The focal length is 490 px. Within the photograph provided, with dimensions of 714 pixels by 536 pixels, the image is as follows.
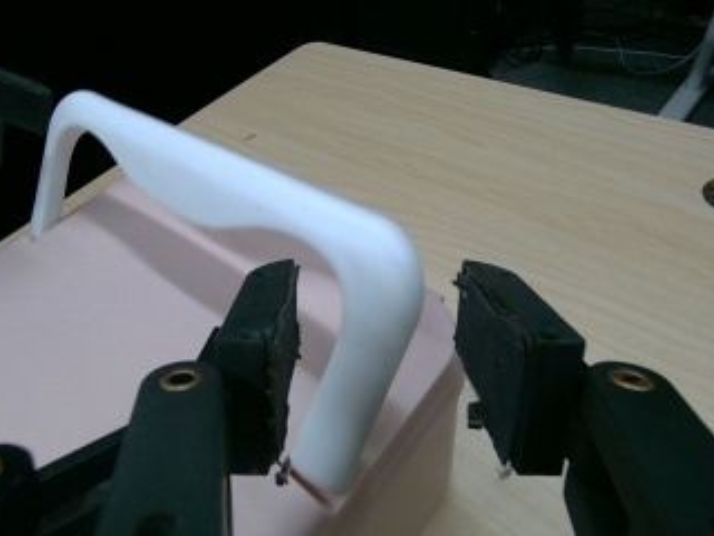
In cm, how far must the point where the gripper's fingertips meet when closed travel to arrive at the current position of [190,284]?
11.1

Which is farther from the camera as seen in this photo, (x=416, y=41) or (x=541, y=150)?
(x=416, y=41)

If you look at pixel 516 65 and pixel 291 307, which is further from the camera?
pixel 516 65

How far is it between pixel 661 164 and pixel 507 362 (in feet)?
1.44

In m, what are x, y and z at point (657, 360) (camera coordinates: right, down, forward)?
(0.187, 0.058, 0.310)

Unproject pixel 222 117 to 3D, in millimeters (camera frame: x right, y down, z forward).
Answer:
(-165, -184, 585)

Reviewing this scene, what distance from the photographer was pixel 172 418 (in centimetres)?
5.9

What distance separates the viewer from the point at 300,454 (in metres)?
0.13

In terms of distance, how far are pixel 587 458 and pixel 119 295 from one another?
18.3 cm

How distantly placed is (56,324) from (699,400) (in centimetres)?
34.1

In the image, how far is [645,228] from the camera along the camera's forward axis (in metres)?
0.38

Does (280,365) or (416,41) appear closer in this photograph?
(280,365)

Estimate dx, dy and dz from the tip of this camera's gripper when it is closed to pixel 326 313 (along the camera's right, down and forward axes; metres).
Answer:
(-0.016, 0.011, 0.073)

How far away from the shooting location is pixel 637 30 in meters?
1.83

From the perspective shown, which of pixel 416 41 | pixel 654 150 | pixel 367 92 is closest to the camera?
pixel 654 150

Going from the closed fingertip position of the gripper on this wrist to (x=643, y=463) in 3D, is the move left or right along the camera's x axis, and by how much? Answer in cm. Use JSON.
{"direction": "right", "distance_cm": 2.7}

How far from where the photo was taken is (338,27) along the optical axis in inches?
54.86

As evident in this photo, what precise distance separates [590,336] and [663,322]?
1.93 inches

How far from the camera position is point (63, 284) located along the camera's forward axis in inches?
8.02

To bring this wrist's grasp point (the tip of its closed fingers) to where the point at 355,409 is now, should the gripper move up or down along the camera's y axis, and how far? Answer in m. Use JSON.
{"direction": "down", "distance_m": 0.025}

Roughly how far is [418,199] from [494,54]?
1606mm

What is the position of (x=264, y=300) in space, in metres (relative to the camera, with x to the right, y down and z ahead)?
(-0.016, 0.006, 0.082)

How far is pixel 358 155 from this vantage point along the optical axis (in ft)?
1.62

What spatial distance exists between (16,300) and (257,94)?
0.47 m

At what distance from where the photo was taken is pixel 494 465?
0.917 ft

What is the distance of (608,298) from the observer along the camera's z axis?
1.131 ft

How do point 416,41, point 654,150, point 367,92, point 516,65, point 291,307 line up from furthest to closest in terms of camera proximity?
1. point 516,65
2. point 416,41
3. point 367,92
4. point 654,150
5. point 291,307
